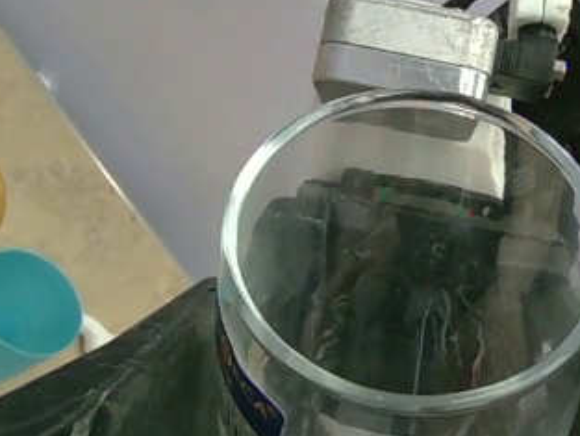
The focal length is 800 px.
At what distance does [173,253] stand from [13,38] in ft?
1.06

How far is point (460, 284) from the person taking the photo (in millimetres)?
153

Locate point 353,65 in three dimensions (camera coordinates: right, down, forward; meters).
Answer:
(0.016, -0.037, 0.191)

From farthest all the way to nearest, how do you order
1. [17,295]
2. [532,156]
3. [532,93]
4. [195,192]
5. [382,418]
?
1. [195,192]
2. [17,295]
3. [532,93]
4. [532,156]
5. [382,418]

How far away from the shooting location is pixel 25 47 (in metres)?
1.02

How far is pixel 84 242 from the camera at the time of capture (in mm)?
915

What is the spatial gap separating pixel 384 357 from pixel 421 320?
0.01 m

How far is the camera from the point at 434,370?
0.508ft

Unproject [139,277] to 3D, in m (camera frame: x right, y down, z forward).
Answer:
(-0.163, 0.065, 0.951)

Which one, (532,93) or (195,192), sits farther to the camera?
(195,192)

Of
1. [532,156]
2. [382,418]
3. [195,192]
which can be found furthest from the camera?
[195,192]

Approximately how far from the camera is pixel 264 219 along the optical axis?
14.9cm

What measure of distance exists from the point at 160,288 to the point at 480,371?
0.84m

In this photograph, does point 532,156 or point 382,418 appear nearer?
point 382,418

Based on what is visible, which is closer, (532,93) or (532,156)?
(532,156)

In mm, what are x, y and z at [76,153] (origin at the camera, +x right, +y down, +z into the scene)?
(-238, -76, 971)

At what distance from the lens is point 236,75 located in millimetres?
944

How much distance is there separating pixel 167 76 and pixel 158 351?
894 millimetres

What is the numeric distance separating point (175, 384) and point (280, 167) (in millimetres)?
51

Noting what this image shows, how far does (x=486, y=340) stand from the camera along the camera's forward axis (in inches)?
5.92

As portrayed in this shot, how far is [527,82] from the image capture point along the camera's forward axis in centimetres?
26.5

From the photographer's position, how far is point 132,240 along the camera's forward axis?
0.97 metres

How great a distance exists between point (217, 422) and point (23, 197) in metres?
0.79
